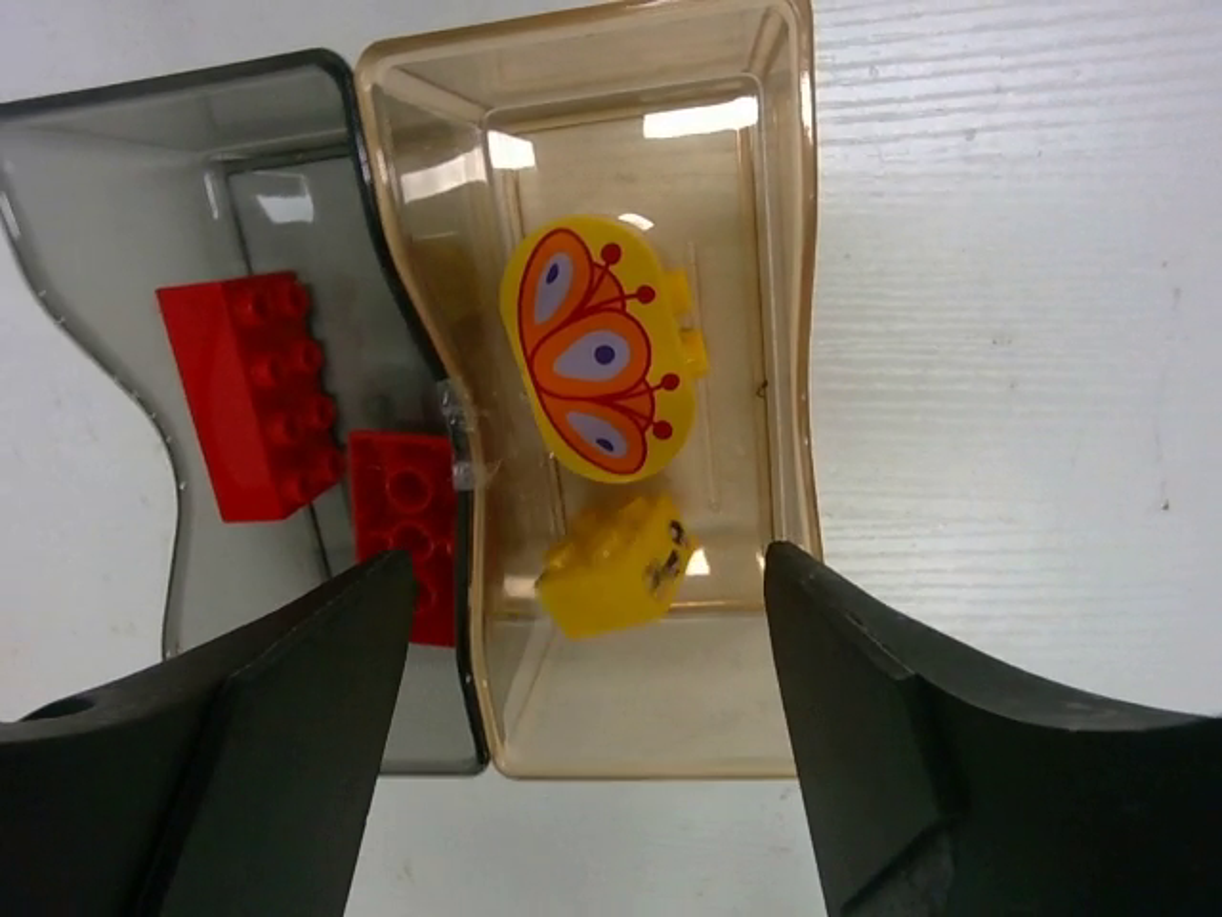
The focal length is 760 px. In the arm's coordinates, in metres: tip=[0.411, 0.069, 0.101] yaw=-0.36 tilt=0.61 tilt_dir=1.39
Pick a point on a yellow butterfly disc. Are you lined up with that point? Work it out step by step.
Yellow butterfly disc: at (596, 344)
Where the gripper would land if lowered vertically: (628, 460)
Error right in the image ~ -0.003 m
Error up in the image ~ 0.037 m
Image right, in the arm's axes = (cos(yaw), sin(yaw)) = (cos(-0.36), sin(-0.36)) = (0.936, -0.352)
Image up, in the arm's axes = (-sin(yaw), cos(yaw)) = (0.352, 0.936)
Move = error right * image right + error up * image up = -0.003 * (0.936, -0.352) + 0.037 * (0.352, 0.936) = (0.010, 0.036) m
Goal = tip + move = (0.411, 0.069) + (0.010, 0.036) = (0.421, 0.105) m
Length of the move = sqrt(0.010**2 + 0.036**2) = 0.037 m
Lined up (within 0.02 m)? 0.037 >= 0.02, so no
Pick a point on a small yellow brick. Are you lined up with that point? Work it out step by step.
Small yellow brick: at (615, 566)
Where the gripper would land if lowered vertically: (628, 460)
Error right in the image ~ 0.002 m
Error up in the image ~ -0.013 m
Image right, in the arm's axes = (cos(yaw), sin(yaw)) = (cos(-0.36), sin(-0.36)) = (0.936, -0.352)
Image up, in the arm's axes = (-sin(yaw), cos(yaw)) = (0.352, 0.936)
Move = error right * image right + error up * image up = 0.002 * (0.936, -0.352) + (-0.013) * (0.352, 0.936) = (-0.003, -0.013) m
Goal = tip + move = (0.411, 0.069) + (-0.003, -0.013) = (0.408, 0.056) m
Length of the move = sqrt((-0.003)**2 + (-0.013)**2) = 0.013 m
Lined up (within 0.02 m)? 0.013 < 0.02, so yes
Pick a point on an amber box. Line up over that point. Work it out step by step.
Amber box: at (631, 717)
Where the gripper would land if lowered vertically: (628, 460)
Error right in the image ~ 0.005 m
Error up in the image ~ -0.056 m
Image right, in the arm's axes = (cos(yaw), sin(yaw)) = (cos(-0.36), sin(-0.36)) = (0.936, -0.352)
Image up, in the arm's axes = (-sin(yaw), cos(yaw)) = (0.352, 0.936)
Move = error right * image right + error up * image up = 0.005 * (0.936, -0.352) + (-0.056) * (0.352, 0.936) = (-0.015, -0.054) m
Goal = tip + move = (0.411, 0.069) + (-0.015, -0.054) = (0.396, 0.015) m
Length of the move = sqrt((-0.015)**2 + (-0.054)**2) = 0.056 m
Lined up before moving (within 0.02 m)? 0.056 >= 0.02, so no
